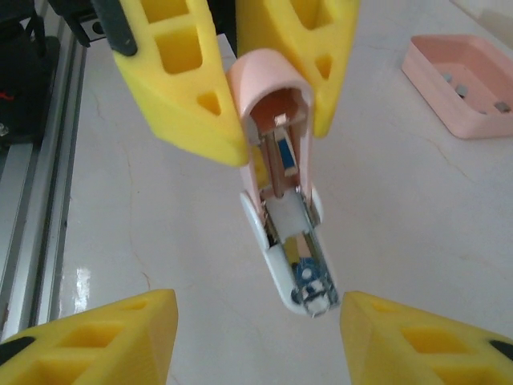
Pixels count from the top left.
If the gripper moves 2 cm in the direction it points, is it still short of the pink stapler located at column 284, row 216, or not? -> yes
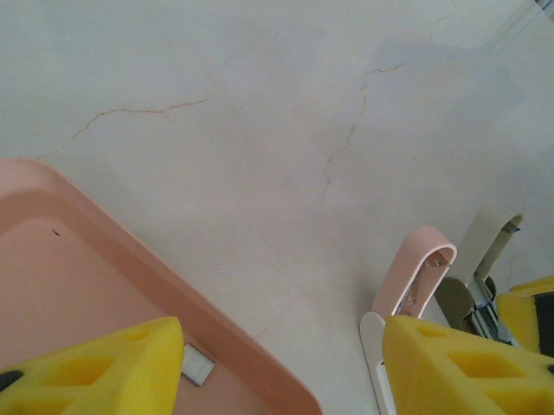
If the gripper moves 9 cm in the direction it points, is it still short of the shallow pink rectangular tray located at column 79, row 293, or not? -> no
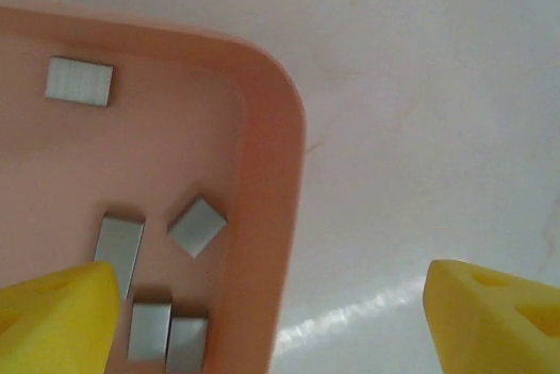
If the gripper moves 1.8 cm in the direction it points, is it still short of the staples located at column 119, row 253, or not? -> yes
